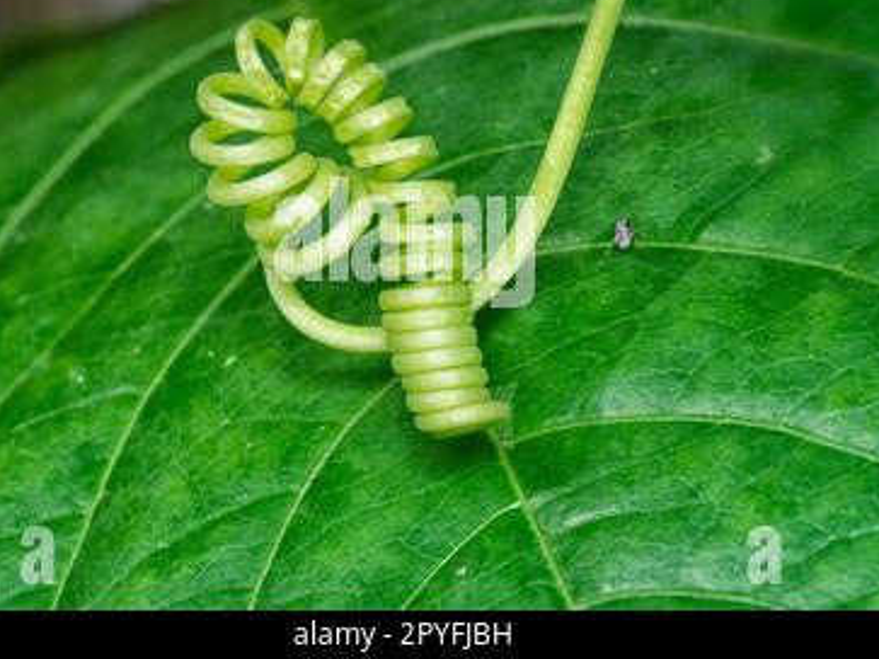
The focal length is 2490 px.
How far does the spiral tendril coil extend at its longest?
Options: 1 centimetre | 6 centimetres | 3 centimetres
Answer: 3 centimetres
how far away is the spiral tendril coil from the camera in this shot
Options: 171 centimetres | 78 centimetres | 35 centimetres | 16 centimetres
Answer: 16 centimetres
